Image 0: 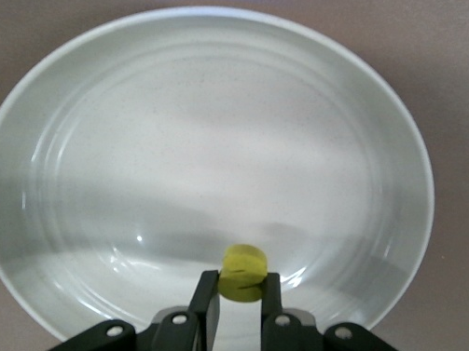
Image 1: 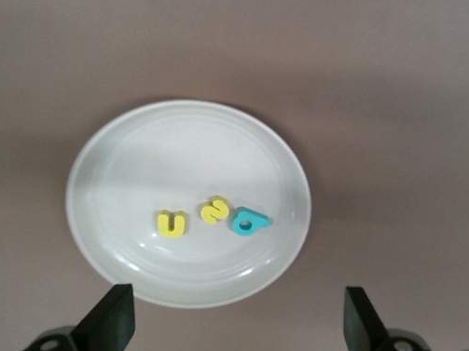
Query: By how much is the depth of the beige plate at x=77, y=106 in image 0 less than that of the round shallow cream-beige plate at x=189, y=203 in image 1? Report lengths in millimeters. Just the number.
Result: 171
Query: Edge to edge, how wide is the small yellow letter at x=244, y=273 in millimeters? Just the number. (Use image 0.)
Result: 18
